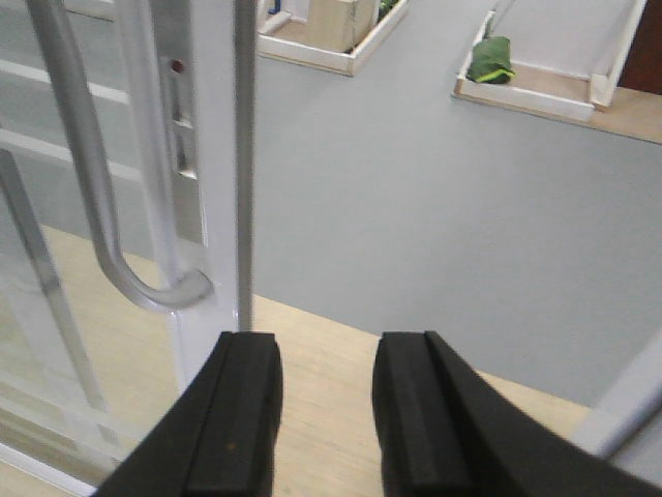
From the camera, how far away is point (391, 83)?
253.9 cm

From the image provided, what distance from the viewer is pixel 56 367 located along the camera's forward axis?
0.681 meters

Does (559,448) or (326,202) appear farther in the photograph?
(326,202)

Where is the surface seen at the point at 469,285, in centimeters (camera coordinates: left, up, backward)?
(-42.0, -16.6, -153.6)

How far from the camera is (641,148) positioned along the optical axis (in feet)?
7.349

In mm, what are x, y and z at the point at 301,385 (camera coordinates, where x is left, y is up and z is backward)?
(62, -365, -1206)

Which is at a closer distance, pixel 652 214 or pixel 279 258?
pixel 279 258

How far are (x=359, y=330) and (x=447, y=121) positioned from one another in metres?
1.272

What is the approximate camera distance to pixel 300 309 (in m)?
1.398

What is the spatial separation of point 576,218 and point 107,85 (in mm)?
1813

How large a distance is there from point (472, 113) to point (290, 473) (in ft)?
5.967

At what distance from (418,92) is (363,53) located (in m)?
0.395

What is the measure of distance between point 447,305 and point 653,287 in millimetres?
678

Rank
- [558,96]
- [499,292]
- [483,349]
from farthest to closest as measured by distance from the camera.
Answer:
[558,96] > [499,292] > [483,349]

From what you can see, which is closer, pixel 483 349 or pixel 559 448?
pixel 559 448

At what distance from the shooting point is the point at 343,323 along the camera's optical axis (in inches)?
54.17

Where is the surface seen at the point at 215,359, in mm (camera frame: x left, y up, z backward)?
(24, -27, -108)

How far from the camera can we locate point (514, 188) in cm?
193.7

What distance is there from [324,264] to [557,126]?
56.01 inches

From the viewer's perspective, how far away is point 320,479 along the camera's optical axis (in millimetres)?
1052

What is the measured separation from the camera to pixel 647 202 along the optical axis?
1939mm

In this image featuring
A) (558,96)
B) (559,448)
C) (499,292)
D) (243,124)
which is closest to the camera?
(559,448)

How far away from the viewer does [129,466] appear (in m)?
0.078
